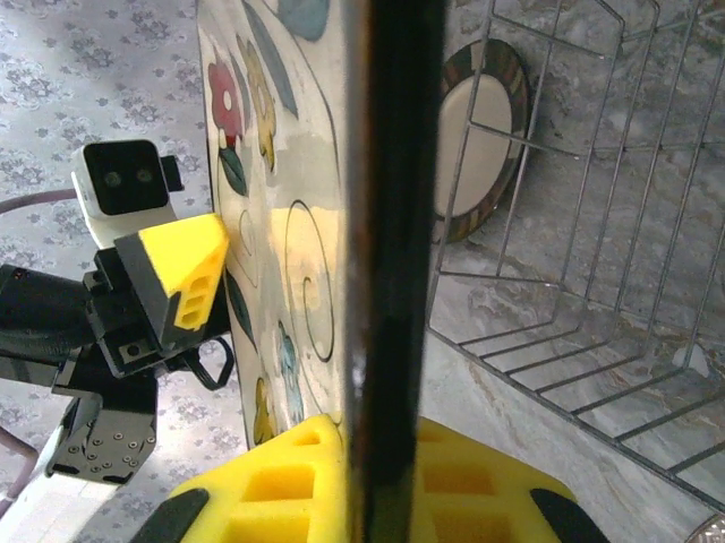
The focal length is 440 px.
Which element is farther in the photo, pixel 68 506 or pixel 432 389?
pixel 432 389

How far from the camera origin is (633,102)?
0.33 m

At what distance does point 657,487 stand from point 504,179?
278mm

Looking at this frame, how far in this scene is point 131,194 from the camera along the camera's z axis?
10.09 inches

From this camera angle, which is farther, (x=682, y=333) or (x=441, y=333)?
(x=441, y=333)

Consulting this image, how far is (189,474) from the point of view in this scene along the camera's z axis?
0.75 meters

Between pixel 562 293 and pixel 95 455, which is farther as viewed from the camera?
pixel 562 293

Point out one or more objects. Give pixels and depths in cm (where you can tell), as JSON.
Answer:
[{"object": "brown-rimmed plate", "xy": [483, 136], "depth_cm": 48.5}, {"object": "rack wires", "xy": [589, 238]}]

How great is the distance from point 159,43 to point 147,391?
52.5cm

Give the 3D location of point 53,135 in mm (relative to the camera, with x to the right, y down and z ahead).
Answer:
(-419, -185, 591)

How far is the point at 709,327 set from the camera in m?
0.27

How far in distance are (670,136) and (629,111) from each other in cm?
4.1

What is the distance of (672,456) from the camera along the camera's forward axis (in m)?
0.28

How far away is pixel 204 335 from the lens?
25.0cm

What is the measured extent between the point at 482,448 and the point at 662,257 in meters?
0.30

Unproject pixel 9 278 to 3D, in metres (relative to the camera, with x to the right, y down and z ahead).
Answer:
(-0.220, 0.004, 0.272)

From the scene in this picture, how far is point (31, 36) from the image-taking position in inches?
22.19

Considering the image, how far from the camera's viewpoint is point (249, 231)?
172 mm
